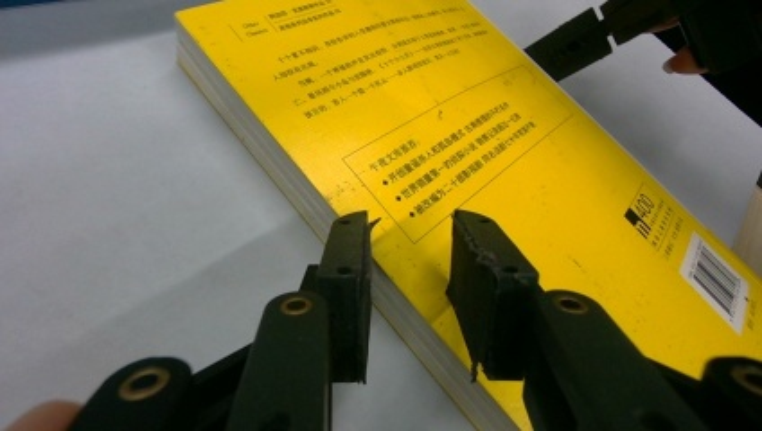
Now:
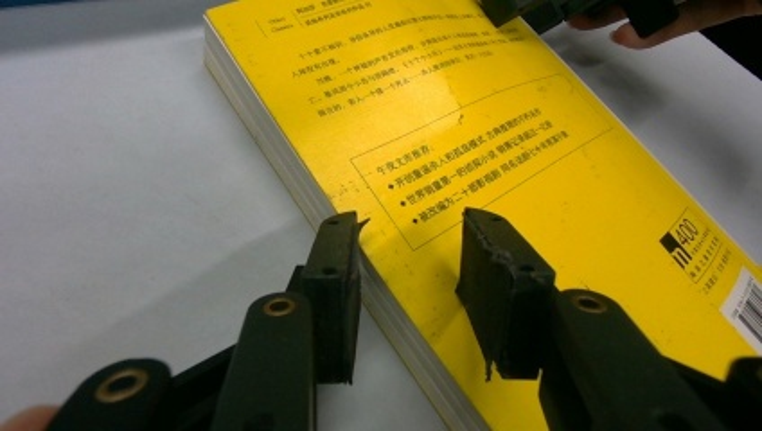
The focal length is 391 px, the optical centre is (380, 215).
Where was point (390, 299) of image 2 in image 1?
moved
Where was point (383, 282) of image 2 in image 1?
moved
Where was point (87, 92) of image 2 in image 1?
out of view
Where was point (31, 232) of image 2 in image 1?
out of view
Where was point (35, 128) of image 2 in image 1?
out of view
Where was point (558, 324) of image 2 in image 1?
on the gripper
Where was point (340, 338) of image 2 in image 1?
on the gripper
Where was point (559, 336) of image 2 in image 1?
on the gripper
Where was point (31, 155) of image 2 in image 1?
out of view
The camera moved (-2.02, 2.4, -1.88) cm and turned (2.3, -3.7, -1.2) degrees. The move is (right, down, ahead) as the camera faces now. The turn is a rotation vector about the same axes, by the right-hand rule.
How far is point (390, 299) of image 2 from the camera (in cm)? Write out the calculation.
Match in image 1: it moved, so can't triangulate
Depth by eye ≈ 9.2 cm
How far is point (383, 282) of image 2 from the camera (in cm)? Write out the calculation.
Match in image 1: it moved, so can't triangulate
Depth by eye ≈ 9.2 cm
